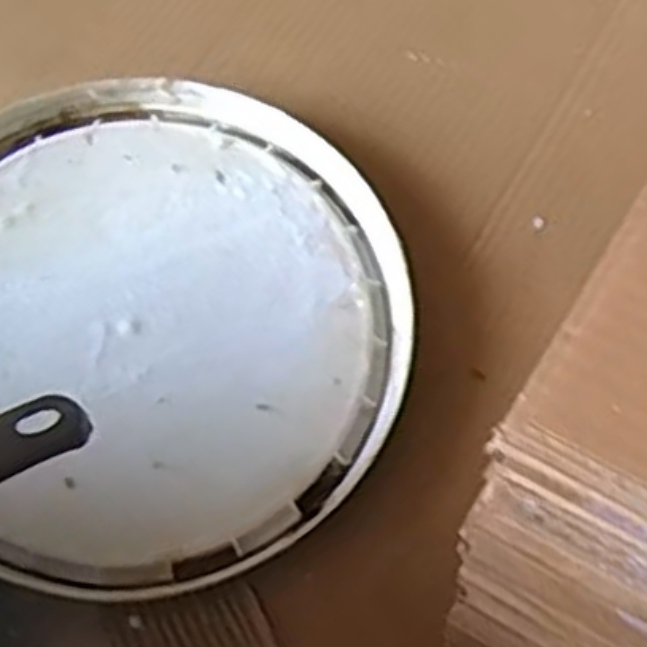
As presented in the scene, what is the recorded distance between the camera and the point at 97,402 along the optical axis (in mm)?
582

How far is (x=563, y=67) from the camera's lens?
2.299 feet

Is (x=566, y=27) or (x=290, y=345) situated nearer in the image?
(x=290, y=345)

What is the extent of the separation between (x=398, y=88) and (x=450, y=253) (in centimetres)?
12.2

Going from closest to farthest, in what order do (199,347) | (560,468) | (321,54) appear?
(560,468) → (199,347) → (321,54)

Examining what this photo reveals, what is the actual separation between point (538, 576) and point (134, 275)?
0.312m

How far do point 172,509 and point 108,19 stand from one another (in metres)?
0.346

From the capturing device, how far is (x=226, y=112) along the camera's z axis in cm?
65.8

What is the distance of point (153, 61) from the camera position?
0.708 metres

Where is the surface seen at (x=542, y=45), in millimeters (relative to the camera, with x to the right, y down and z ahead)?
(141, -178, 708)

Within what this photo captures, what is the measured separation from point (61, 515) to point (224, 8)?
1.185ft

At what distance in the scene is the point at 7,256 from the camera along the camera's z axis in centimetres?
62.0

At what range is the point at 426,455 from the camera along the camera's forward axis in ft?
1.909

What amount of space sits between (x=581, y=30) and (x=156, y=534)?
42.4 cm

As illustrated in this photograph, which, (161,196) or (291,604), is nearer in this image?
(291,604)

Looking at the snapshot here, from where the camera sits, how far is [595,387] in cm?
31.6

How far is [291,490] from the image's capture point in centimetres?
56.8

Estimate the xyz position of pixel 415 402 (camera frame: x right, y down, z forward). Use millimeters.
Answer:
(52, 45, 604)

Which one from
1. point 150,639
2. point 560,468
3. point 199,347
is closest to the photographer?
point 560,468

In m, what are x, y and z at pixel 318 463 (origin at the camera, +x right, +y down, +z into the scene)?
(-0.003, 0.076, 0.576)

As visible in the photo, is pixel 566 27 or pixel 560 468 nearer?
pixel 560 468

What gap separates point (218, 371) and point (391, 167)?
0.181m

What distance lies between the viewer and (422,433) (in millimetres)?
592
